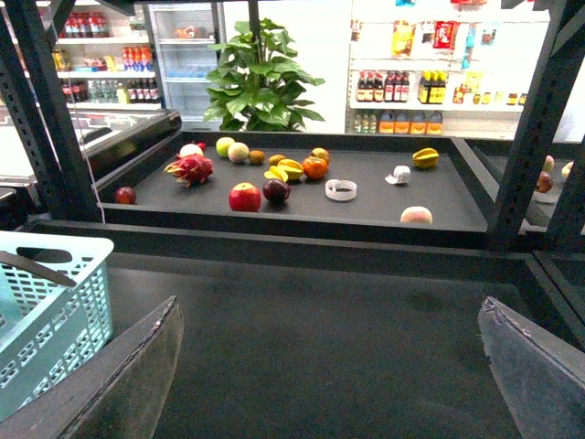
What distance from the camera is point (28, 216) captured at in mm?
989

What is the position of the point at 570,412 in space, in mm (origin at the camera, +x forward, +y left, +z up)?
(70, -54, -37)

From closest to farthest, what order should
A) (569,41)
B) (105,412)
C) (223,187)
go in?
(105,412) < (569,41) < (223,187)

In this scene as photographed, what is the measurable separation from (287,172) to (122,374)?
121.4 cm

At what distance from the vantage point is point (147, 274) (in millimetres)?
829

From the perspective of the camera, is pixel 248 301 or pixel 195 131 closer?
pixel 248 301

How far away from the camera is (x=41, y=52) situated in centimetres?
73.9

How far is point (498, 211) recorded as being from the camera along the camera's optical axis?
2.438ft

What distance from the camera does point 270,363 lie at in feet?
2.01

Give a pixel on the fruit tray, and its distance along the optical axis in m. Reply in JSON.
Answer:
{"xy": [458, 206], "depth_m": 1.081}

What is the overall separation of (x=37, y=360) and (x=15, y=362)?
0.116ft

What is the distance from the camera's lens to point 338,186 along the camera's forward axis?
3.920 feet

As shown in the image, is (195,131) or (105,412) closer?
(105,412)

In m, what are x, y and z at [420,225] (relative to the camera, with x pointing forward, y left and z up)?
(0.872, -0.307, -0.004)

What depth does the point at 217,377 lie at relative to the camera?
0.59 meters

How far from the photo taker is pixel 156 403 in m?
0.09

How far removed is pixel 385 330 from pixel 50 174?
32.79 inches

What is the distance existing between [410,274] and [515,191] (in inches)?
10.41
